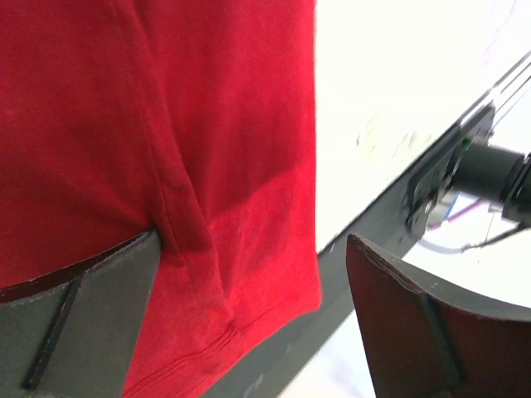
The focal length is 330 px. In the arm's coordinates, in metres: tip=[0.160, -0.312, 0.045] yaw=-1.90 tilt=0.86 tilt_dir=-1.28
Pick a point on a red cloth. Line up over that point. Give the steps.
Red cloth: pixel (159, 114)
Spot straight below the gripper: (213, 216)
Gap right in the image: about -0.023 m
Gap up in the image: about 0.055 m
Image right, in the arm's axes = (cos(yaw), sin(yaw)) = (cos(-1.90), sin(-1.90)) = (-0.323, -0.946)
Image up, in the arm's axes = (-sin(yaw), cos(yaw)) = (0.946, -0.323)
Move = gap right * image right + gap up * image up = -0.023 * (-0.323, -0.946) + 0.055 * (0.946, -0.323) = (0.059, 0.004) m
Goal = tip + move = (0.160, -0.312) + (0.059, 0.004) = (0.219, -0.308) m
Length of the move = sqrt(0.059^2 + 0.004^2) = 0.059 m
Lined up to begin with (within 0.02 m)? 0.059 >= 0.02, so no
